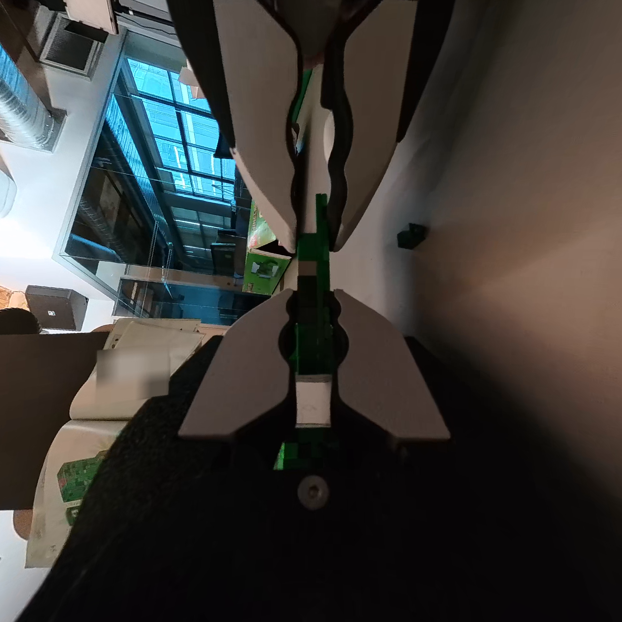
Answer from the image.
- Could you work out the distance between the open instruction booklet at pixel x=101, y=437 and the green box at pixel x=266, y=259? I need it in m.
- 0.375 m
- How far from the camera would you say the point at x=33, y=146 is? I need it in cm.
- 239.8 cm
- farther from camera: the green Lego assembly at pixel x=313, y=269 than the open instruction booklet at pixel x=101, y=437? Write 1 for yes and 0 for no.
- 0
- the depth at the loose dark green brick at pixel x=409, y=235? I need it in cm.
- 12.2 cm
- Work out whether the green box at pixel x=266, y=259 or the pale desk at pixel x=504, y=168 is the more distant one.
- the green box
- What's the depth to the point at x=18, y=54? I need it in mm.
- 2544 mm
